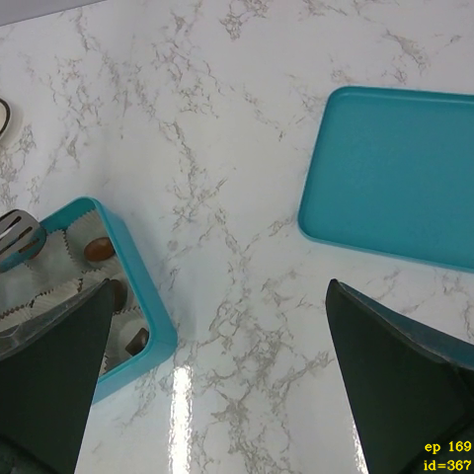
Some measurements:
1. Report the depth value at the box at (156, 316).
approximately 14.1 inches
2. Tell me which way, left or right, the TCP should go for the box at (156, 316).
left
